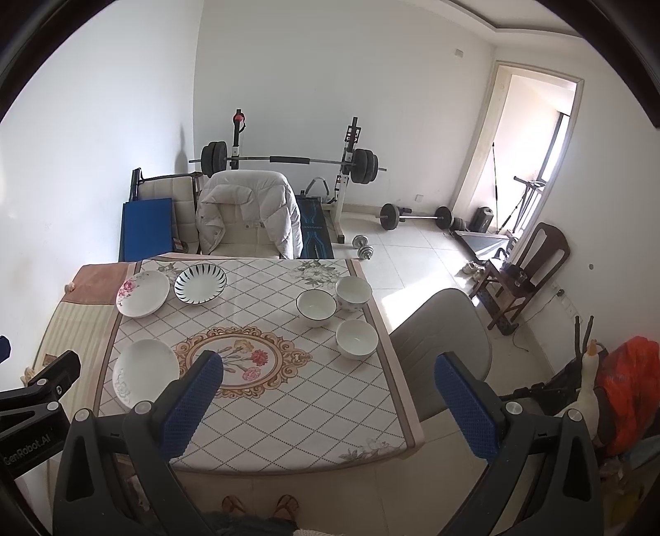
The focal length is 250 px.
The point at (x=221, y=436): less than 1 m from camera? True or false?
true

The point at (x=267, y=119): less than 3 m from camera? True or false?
true

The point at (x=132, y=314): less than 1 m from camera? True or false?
true

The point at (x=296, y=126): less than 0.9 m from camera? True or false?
false

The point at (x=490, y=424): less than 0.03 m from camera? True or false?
false

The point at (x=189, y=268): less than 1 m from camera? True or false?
true

